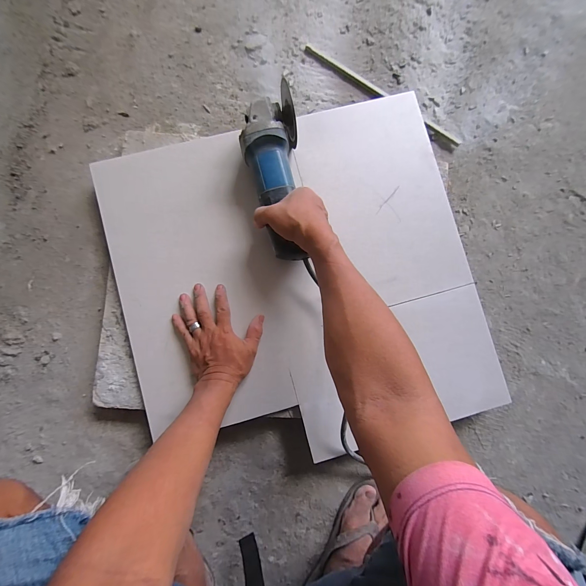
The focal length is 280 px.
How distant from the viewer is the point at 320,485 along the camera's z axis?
0.510 metres

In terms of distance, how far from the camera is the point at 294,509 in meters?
0.505

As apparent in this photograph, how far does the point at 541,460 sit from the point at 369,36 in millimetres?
878

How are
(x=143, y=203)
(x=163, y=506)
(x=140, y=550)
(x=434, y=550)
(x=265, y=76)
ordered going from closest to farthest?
(x=434, y=550) < (x=140, y=550) < (x=163, y=506) < (x=143, y=203) < (x=265, y=76)

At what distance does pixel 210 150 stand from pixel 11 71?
0.354 m

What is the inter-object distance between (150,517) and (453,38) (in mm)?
892

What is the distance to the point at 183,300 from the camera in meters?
0.468

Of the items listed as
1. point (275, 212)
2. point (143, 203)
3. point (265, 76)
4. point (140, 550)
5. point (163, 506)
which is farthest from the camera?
point (265, 76)

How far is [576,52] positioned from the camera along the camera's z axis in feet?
1.848

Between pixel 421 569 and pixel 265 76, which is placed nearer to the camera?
pixel 421 569

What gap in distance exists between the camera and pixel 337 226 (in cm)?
49.8

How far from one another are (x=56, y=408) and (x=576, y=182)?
105.9 centimetres

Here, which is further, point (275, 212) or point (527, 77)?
point (527, 77)

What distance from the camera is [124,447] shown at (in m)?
0.498

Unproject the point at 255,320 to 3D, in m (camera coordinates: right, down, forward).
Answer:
(-0.062, 0.046, 0.464)

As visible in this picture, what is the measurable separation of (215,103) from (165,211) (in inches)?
9.41

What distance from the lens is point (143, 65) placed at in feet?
1.746

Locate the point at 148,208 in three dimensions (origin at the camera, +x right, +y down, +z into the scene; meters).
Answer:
(-0.247, -0.144, 0.484)

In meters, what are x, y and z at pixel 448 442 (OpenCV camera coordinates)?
(0.121, 0.117, 0.219)

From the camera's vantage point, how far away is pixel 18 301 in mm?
496

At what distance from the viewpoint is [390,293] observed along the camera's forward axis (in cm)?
49.2

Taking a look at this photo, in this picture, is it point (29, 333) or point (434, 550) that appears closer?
point (434, 550)

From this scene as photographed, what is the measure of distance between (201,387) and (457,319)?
1.447ft
